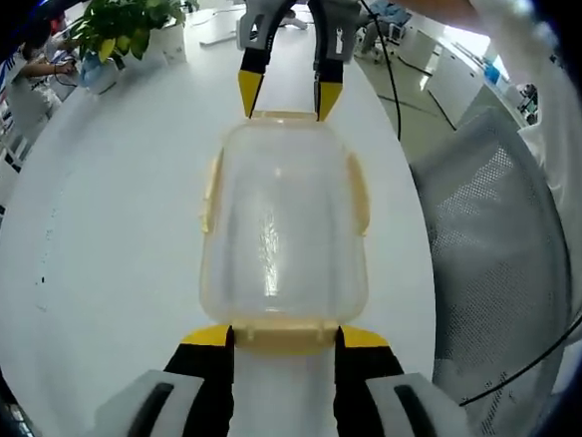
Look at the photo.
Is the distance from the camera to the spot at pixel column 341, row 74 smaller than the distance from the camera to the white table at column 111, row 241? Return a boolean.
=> true
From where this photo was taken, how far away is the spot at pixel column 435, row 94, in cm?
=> 184.8 centimetres
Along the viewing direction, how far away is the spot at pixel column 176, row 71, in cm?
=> 36.3 centimetres
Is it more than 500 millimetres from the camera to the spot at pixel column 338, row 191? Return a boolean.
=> false
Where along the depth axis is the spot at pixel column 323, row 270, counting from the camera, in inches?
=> 7.9 inches
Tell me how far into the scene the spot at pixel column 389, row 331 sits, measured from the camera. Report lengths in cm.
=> 17.9 centimetres
